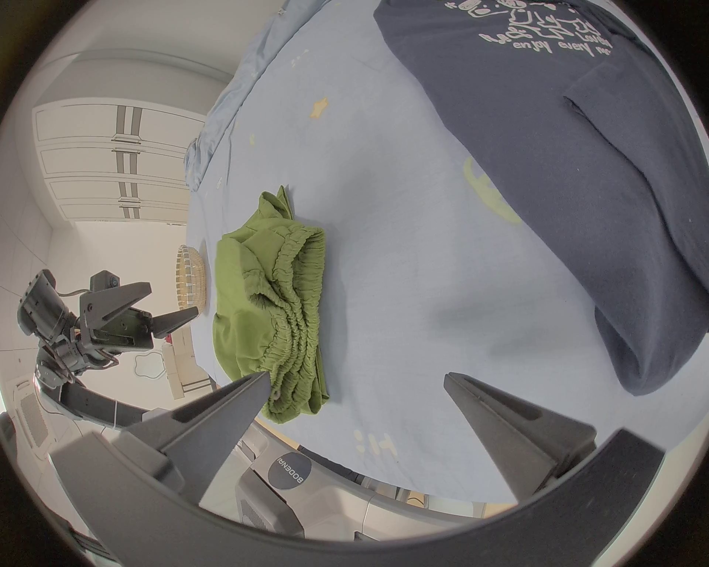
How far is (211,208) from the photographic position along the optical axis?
0.51 metres

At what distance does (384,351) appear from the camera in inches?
5.72

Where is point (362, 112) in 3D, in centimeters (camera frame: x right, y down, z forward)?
(0.8, -16.8, 14.9)

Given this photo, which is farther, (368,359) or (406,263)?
(368,359)

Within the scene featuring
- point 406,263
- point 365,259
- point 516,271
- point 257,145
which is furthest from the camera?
point 257,145

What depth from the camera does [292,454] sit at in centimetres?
25.6

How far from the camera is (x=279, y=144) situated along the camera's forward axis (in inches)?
9.49

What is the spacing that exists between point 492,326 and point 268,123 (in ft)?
1.45

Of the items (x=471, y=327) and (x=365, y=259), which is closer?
(x=471, y=327)

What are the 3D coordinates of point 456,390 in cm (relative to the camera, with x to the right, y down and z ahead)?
(4.8, 5.0, 7.7)

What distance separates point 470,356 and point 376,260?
0.10 meters

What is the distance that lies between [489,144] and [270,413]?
280 mm

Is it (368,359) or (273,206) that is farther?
(273,206)

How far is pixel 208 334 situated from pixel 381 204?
701 millimetres

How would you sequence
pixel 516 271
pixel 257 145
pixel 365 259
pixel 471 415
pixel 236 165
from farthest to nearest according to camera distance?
pixel 236 165 > pixel 257 145 > pixel 365 259 > pixel 516 271 > pixel 471 415

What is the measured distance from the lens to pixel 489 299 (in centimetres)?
9.8

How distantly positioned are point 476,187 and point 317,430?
0.29 metres

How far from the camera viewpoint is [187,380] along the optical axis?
2304 mm

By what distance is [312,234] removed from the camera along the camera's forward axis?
0.16 m

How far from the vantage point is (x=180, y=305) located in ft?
1.90

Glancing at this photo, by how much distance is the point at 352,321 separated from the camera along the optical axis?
16.4cm

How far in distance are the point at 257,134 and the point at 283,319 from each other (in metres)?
0.38

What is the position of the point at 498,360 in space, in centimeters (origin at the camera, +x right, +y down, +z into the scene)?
(8.7, 4.7, 9.4)
